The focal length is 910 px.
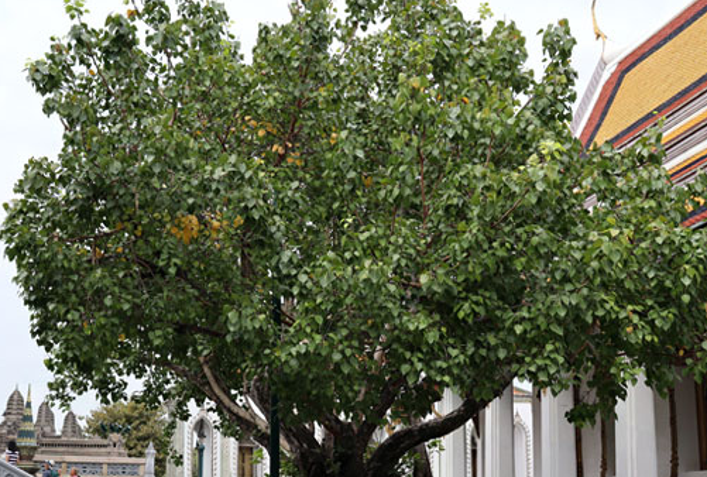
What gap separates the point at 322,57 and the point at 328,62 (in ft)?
0.31

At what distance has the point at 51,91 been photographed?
386 inches

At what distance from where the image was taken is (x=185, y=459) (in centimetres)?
4353

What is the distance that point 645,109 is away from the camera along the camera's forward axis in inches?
763

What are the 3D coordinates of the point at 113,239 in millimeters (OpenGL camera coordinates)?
(-2514, -10, -9567)

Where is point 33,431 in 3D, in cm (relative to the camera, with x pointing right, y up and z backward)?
(-1316, -791, -3711)

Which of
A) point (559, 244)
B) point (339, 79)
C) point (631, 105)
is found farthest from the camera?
point (631, 105)

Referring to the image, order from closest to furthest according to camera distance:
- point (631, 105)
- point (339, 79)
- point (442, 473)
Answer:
point (339, 79) → point (631, 105) → point (442, 473)

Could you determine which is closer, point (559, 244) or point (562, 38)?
point (559, 244)

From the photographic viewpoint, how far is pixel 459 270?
8108mm

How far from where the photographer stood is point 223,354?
35.6ft

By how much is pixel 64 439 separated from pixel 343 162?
52.1 m

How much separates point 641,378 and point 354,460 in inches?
262

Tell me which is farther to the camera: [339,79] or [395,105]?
[339,79]

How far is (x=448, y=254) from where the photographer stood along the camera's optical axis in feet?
27.2

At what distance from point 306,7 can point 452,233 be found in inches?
136

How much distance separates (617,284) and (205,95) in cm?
470

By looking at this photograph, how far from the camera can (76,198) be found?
899 centimetres

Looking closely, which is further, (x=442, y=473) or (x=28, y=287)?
(x=442, y=473)

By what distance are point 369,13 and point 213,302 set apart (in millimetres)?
4063

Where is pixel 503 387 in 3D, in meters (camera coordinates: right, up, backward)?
(1.55, -1.54, -9.28)

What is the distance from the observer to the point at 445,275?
7.95 m

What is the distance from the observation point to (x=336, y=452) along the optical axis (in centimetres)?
1060
